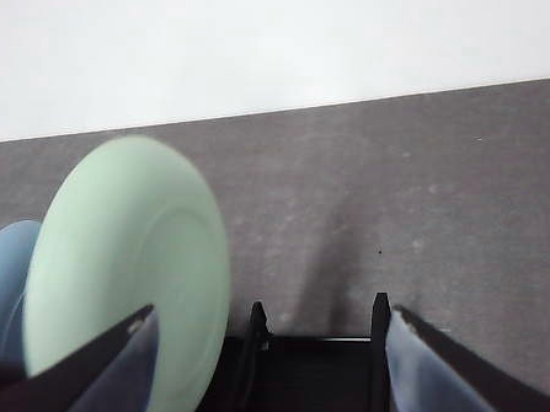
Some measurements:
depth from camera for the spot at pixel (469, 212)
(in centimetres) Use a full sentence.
The estimated depth of the spot at pixel (469, 212) from the camera is 60.8cm.

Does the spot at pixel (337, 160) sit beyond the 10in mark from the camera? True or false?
True.

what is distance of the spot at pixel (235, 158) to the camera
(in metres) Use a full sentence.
Along the camera's viewing axis, the spot at pixel (235, 158) is 0.790m out.

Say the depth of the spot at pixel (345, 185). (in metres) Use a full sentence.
Relative to the camera, the spot at pixel (345, 185) sits at a depth of 0.689m.

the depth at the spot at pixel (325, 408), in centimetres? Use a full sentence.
Along the camera's viewing axis, the spot at pixel (325, 408) is 8.4cm out.

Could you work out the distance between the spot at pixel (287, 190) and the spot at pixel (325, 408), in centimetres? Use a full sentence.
The estimated distance from the spot at pixel (325, 408) to the spot at pixel (287, 190) is 62.8cm.

